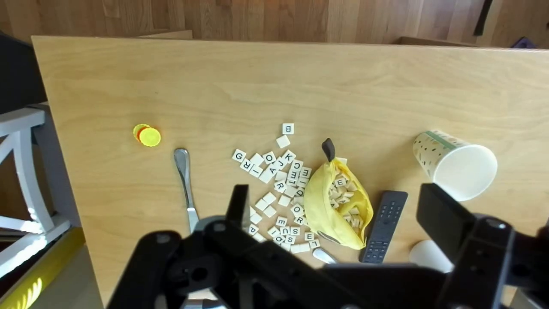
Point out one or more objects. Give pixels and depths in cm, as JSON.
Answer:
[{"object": "yellow banana bag", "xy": [316, 201], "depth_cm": 54.1}, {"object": "black remote", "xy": [383, 225], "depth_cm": 58.6}]

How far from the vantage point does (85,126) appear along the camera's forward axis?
524 mm

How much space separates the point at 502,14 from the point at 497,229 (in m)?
1.39

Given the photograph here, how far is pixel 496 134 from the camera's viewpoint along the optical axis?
1.758 ft

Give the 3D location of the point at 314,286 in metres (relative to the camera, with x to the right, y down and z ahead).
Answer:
(0.009, 0.032, 0.078)

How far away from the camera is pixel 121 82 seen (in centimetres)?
49.4

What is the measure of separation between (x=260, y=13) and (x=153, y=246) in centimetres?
116.7

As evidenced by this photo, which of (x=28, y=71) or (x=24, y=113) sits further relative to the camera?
(x=28, y=71)

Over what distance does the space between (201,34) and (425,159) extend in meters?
0.96

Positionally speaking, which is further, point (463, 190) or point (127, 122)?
point (127, 122)

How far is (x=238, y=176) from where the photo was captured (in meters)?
0.57

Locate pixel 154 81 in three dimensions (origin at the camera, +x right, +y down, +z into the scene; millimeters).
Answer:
(-192, -118, 494)

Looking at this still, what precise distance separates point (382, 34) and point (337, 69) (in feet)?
2.64

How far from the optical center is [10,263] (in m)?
0.82

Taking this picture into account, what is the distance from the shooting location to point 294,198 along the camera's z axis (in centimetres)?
57.8

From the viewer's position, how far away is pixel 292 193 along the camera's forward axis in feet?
1.89

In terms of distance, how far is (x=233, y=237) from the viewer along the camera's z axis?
4.29 inches

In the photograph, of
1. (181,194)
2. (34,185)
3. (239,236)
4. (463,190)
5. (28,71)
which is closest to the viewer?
(239,236)
